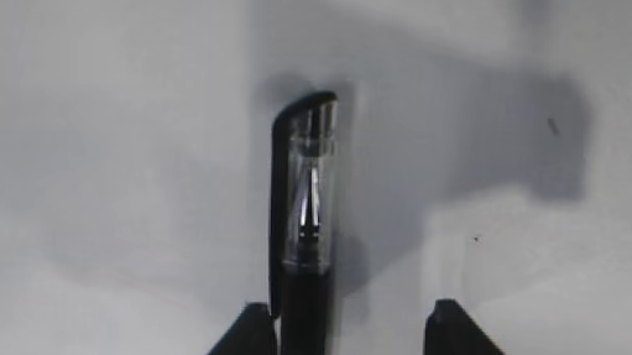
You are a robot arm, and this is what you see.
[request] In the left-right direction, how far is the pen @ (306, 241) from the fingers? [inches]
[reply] Left 0.3 in.
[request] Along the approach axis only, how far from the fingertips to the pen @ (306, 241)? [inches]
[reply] ~0.4 in.
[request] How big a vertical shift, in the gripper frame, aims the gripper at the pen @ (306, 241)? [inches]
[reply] Up 0.5 in.
